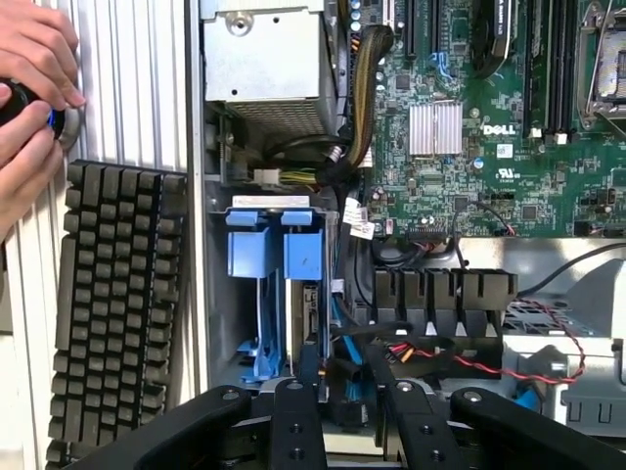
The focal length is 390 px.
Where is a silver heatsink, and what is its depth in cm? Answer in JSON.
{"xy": [435, 122], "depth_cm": 33.1}
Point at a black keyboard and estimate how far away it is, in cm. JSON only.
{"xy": [124, 222], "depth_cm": 36.6}
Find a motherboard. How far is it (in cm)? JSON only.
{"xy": [490, 119], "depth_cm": 33.3}
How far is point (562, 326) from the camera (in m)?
0.278
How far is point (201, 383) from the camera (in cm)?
21.9
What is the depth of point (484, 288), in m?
0.272
